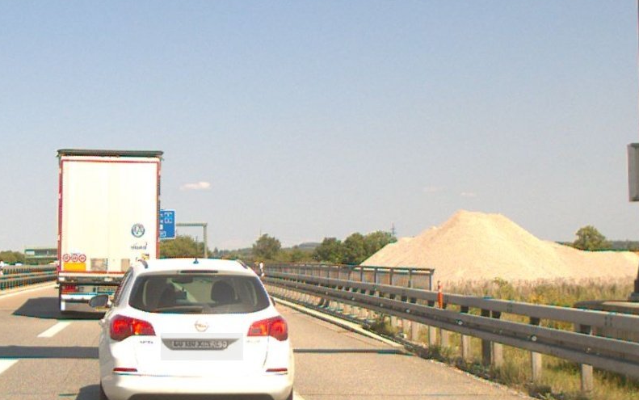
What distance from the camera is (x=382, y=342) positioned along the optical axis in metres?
23.3

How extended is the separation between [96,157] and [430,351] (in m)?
12.7

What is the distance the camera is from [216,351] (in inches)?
416

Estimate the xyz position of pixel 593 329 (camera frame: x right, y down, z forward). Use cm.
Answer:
(312, 142, 1553)

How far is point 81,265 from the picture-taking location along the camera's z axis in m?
31.5

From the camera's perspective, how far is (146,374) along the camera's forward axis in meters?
10.6

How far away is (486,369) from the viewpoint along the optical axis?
18.2 metres

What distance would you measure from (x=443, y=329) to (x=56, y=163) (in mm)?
12200

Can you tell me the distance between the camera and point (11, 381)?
15.5m

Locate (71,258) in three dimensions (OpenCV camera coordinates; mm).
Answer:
(-6039, 1367, 31391)

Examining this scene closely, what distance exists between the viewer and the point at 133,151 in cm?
3180

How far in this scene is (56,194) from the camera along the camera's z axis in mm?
31327

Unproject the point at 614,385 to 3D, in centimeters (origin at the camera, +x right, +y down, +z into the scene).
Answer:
(329, 199, 1516)

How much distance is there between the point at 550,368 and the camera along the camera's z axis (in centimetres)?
1773
